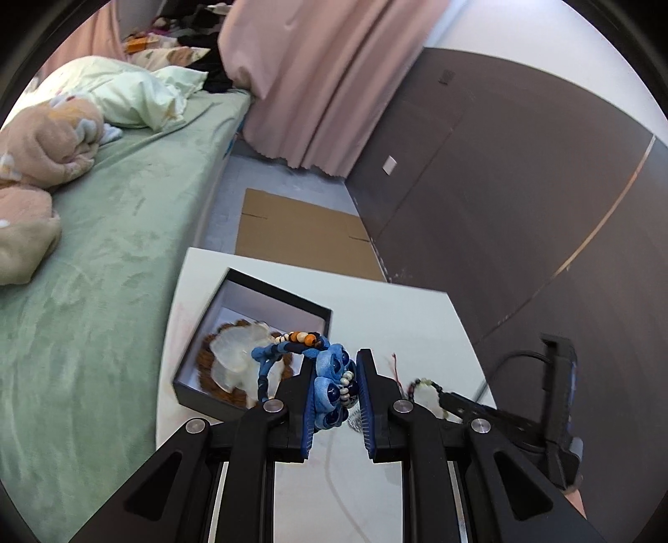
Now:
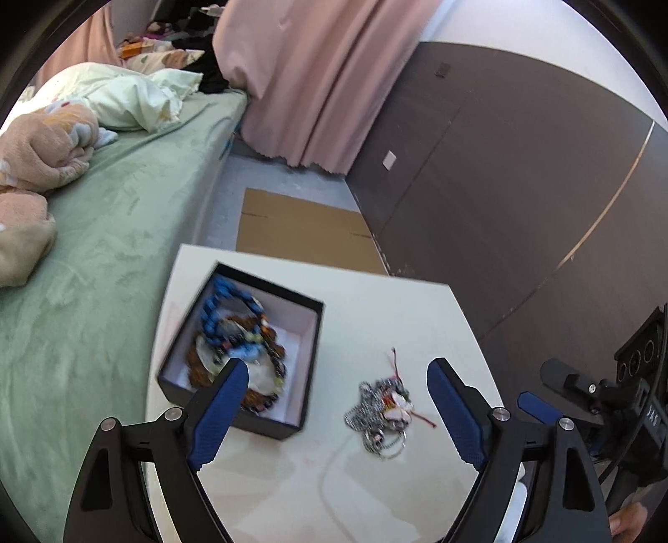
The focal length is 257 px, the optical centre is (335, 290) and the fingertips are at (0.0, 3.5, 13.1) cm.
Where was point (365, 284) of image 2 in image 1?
[367, 290]
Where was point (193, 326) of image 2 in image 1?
[205, 330]
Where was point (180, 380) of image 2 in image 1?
[191, 383]
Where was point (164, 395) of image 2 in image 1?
[176, 398]
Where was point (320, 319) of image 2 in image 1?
[328, 325]
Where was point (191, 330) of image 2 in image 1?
[202, 334]
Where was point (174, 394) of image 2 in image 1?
[186, 397]
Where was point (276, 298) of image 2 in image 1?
[285, 305]
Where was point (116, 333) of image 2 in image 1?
[124, 335]
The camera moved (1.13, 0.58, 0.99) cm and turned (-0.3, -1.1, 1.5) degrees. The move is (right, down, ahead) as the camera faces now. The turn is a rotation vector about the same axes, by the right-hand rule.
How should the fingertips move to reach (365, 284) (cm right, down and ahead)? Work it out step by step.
Match in image 1: (367, 290)
Lens distortion: small
Corrected for the turn = (367, 290) rotated by (0.3, 1.1, -1.5) degrees = (372, 288)
Disparity in x = 372 - 365 = 7 px, too small to triangulate
Depth by eye ~ 35.7 cm
Right of the camera = (x - centre x) * depth / focal length = (365 - 335) * 35.7 / 257 = 4.2 cm
Down from the camera = (y - centre y) * depth / focal length = (284 - 290) * 35.7 / 257 = -0.8 cm
Offset = (right, down, depth) - fingertips = (4.2, -0.8, 35.7) - (0.0, 3.5, 13.1) = (4.2, -4.3, 22.6) cm
Would the fingertips close on that exact spot? no
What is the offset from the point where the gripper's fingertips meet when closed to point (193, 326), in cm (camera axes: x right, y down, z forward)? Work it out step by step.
Match in image 1: (205, 330)
Lens distortion: too large to triangulate
Depth by eye ~ 17.9 cm
Right of the camera ~ -11.2 cm
Down from the camera ~ 2.9 cm
Offset = (right, down, depth) - fingertips = (-11.2, 2.9, 17.9) - (0.0, 3.5, 13.1) = (-11.2, -0.6, 4.8) cm
Would the fingertips close on that exact spot? no
